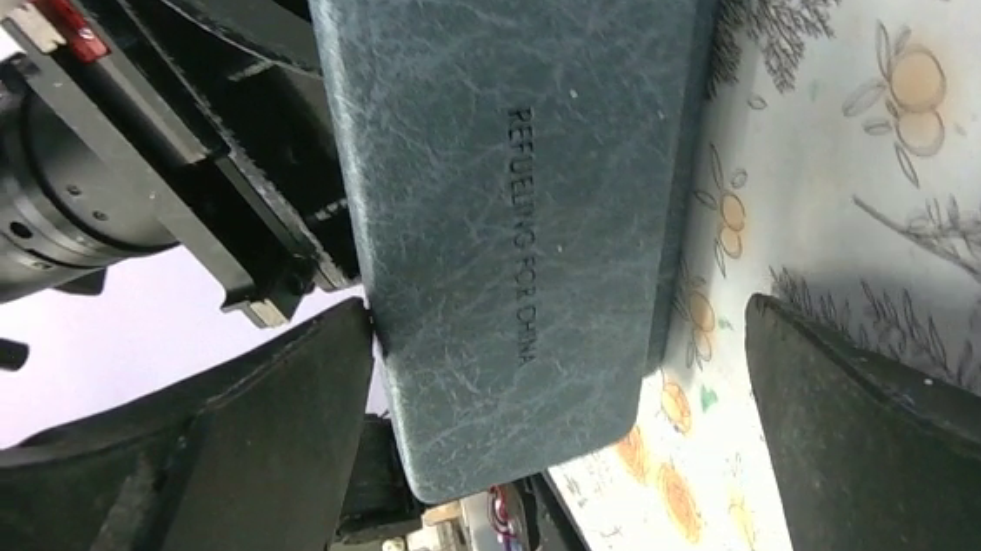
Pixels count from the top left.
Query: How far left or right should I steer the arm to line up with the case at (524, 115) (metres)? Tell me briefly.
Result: Best guess: 0.005 meters to the left.
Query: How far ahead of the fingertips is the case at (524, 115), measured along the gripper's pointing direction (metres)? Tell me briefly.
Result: I'd say 0.012 meters.
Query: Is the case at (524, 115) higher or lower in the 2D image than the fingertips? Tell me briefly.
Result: In the 2D image, the case at (524, 115) appears higher than the fingertips.
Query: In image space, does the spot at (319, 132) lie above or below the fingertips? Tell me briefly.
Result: In the image, the spot at (319, 132) is above the fingertips.
